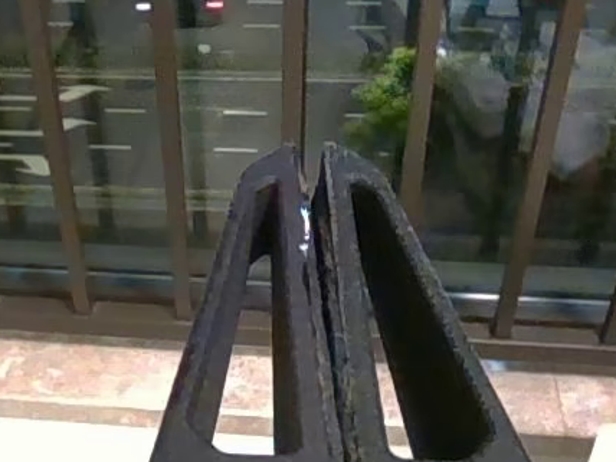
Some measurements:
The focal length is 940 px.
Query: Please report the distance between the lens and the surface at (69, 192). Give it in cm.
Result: 105.9 cm
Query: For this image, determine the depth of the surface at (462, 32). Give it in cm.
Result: 91.5 cm
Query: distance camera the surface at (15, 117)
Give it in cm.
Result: 100.4 cm
